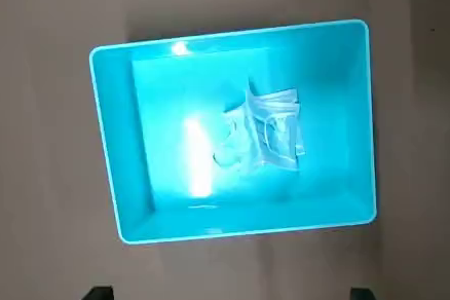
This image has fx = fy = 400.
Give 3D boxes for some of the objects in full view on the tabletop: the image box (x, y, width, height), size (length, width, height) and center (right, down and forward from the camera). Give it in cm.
blue plastic tray: [89, 21, 287, 222], [33.0, 25.4, 8.3], [1.8, -2.0, 53.3] cm

